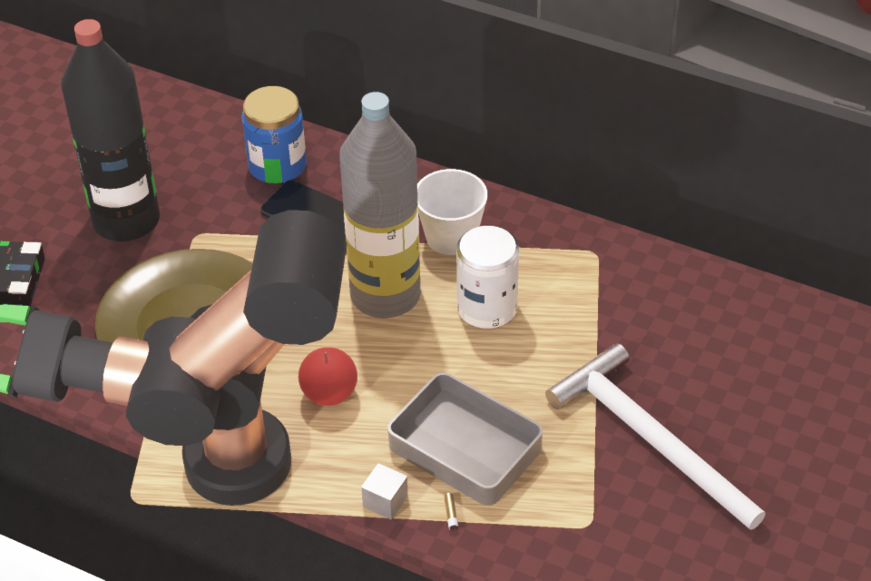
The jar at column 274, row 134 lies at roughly 224 centimetres from the camera.
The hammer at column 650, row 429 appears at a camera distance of 198 centimetres.
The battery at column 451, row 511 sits 193 centimetres from the camera.
